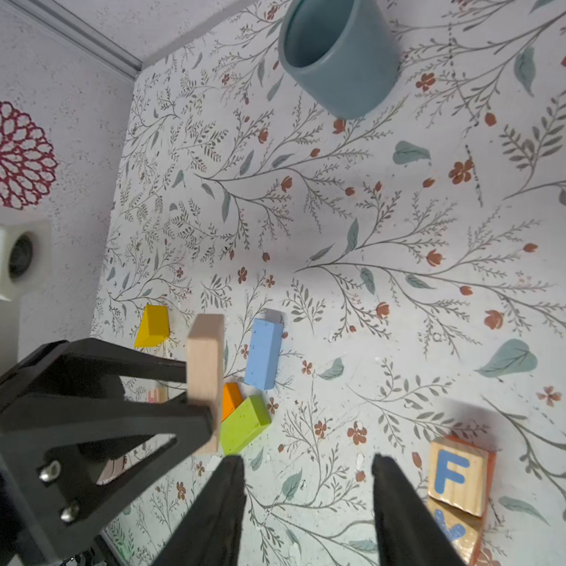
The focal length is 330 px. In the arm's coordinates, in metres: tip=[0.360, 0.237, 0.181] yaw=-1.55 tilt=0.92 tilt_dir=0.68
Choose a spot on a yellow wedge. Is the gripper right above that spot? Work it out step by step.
Yellow wedge: pixel (152, 326)
Spot straight below the gripper: (459, 411)
Gap right in the image ≈ -0.364 m
Gap up in the image ≈ 0.076 m
Image right, in the arm's axes = (cos(yaw), sin(yaw)) = (cos(-1.55), sin(-1.55)) = (0.021, -1.000)
Image up, in the arm's axes = (-sin(yaw), cos(yaw)) = (1.000, 0.021)
Move = gap right × image right + gap up × image up = -0.364 × (0.021, -1.000) + 0.076 × (1.000, 0.021) = (0.068, 0.366) m
Goal = tip + move = (0.360, 0.237) + (0.068, 0.366) = (0.428, 0.603) m
Length of the move = √(0.068² + 0.366²) = 0.372 m
Lined up (within 0.02 m)? 0.372 ≥ 0.02, so no
